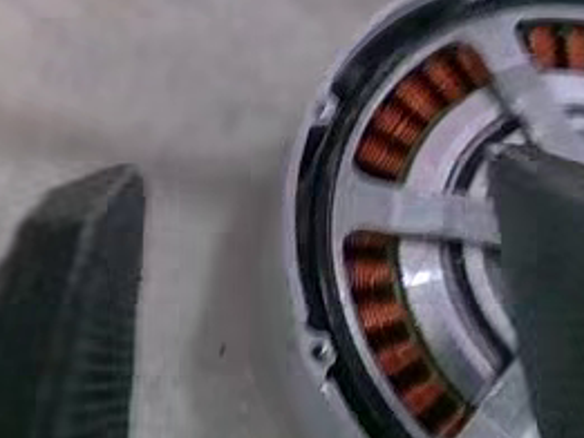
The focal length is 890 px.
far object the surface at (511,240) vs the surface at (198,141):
the surface at (198,141)
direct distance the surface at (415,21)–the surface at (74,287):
7.6 centimetres
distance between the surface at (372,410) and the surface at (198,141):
5.0 centimetres
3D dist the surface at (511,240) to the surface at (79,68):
7.5 centimetres
